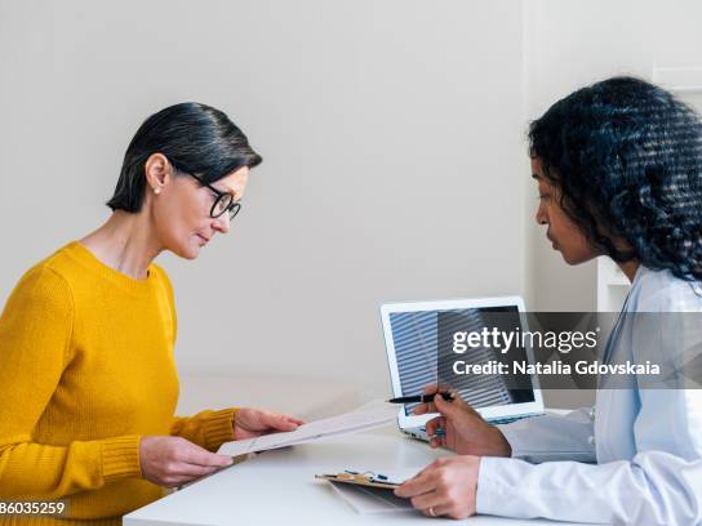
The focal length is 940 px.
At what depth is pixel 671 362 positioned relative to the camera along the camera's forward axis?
1159 mm

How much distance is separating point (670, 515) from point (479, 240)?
1630 millimetres

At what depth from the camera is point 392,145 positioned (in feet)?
9.07

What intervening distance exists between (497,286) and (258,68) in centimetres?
99

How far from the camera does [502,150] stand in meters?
2.67

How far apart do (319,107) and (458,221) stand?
0.55m

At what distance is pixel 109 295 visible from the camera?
1.53 meters

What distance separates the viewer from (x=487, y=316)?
199 centimetres

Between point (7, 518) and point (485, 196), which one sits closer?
point (7, 518)

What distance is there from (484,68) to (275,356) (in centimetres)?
107

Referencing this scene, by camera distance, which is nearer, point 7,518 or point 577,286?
point 7,518

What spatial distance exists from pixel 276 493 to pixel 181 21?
199 cm

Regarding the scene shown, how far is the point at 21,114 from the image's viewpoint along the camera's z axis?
3157 millimetres

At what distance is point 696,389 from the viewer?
1112 millimetres

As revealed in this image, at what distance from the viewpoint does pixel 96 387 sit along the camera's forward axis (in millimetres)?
1482

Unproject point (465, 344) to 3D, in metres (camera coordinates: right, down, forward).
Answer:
(0.23, 0.17, 1.93)

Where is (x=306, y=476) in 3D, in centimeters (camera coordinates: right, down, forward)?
(-7, 33, 144)

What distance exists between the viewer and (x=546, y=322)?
280 cm

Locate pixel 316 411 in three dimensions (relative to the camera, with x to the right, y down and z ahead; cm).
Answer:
(-9, 38, 240)

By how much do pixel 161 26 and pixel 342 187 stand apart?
79 cm

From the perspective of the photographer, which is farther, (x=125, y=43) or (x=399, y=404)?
(x=125, y=43)
